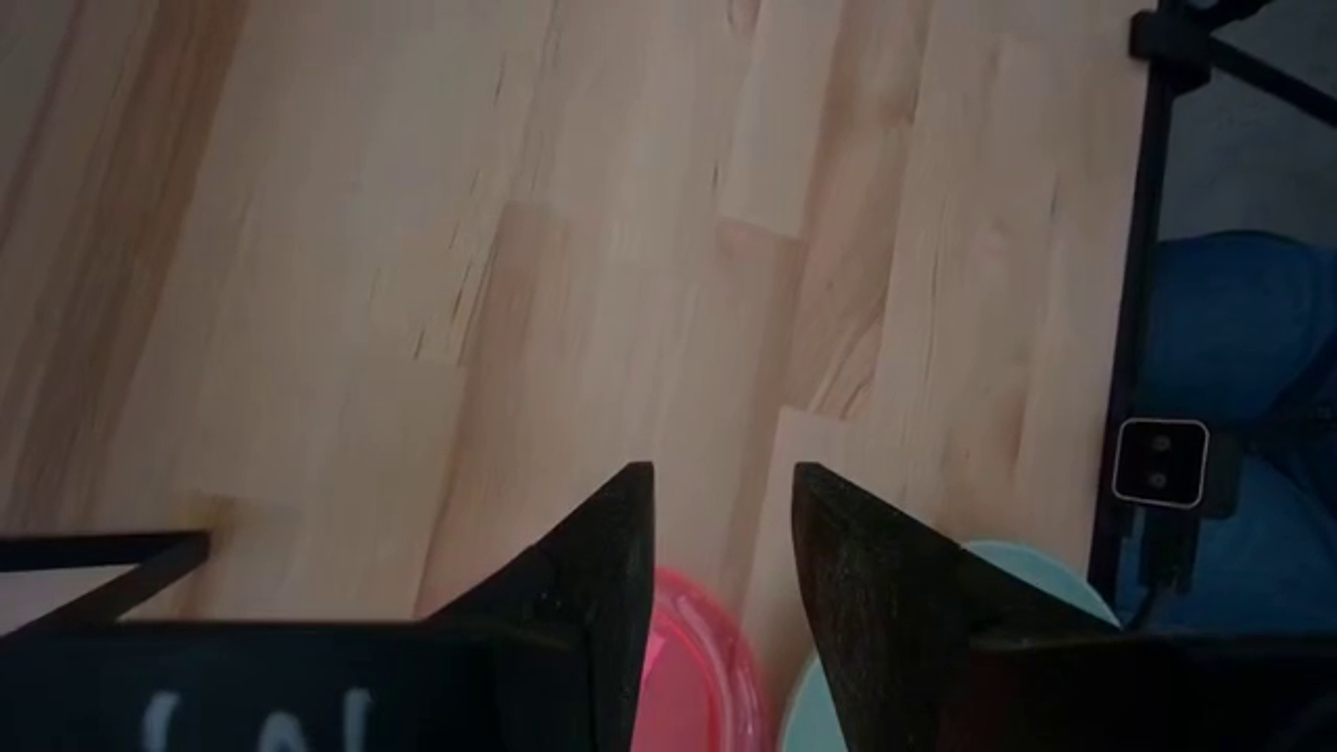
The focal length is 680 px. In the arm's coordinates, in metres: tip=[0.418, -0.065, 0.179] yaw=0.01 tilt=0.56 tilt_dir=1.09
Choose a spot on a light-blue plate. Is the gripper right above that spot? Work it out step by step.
Light-blue plate: pixel (809, 717)
Going straight down, the gripper lands at: (574, 488)
Gap right in the picture: about 0.107 m
Gap up in the picture: about -0.102 m
Picture right, in the arm's axes = (cos(yaw), sin(yaw)) = (cos(0.01), sin(0.01)) = (1.000, 0.010)
Picture up, in the arm's axes = (-sin(yaw), cos(yaw)) = (-0.010, 1.000)
Move = gap right * picture right + gap up * picture up = 0.107 * (1.000, 0.010) + (-0.102) * (-0.010, 1.000) = (0.108, -0.101) m
Goal = tip + move = (0.418, -0.065) + (0.108, -0.101) = (0.526, -0.166) m
Length of the move = sqrt(0.108^2 + (-0.101)^2) = 0.148 m
Lined up (within 0.02 m)? 0.148 >= 0.02, so no
